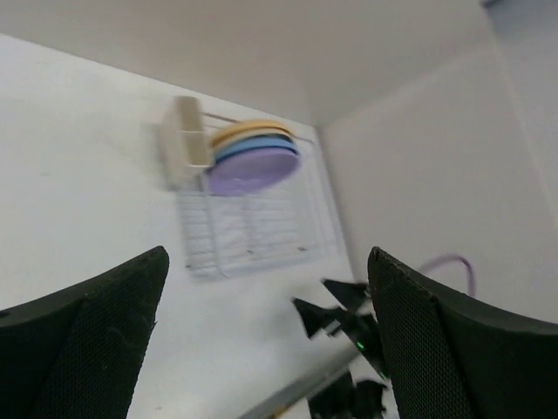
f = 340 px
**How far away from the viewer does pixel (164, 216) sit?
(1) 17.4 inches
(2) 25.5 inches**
2

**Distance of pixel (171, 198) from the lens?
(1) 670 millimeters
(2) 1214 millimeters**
1

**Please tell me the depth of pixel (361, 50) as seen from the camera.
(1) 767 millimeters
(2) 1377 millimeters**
1

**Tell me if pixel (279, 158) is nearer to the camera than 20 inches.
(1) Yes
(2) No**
2

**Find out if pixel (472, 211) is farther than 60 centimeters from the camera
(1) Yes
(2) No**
1

